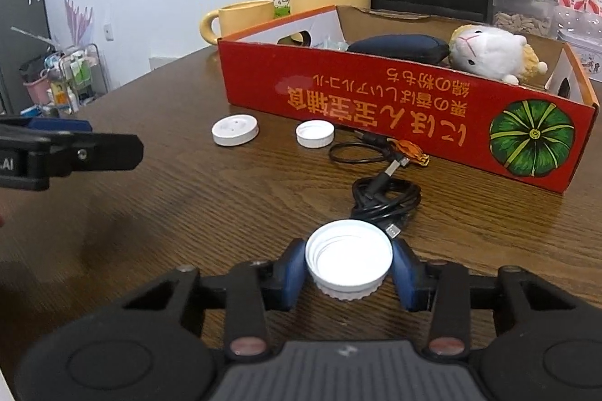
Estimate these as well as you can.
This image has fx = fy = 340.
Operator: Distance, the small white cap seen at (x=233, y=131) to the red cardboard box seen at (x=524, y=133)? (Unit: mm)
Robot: It's about 223 millimetres.
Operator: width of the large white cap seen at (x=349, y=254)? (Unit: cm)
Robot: 3.1 centimetres wide.
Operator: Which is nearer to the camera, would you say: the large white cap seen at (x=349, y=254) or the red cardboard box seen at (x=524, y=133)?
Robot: The large white cap, I think.
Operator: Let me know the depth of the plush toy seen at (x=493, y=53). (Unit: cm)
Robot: 25.3 centimetres, roughly.
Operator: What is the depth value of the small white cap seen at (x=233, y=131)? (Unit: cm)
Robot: Around 27.1 centimetres.
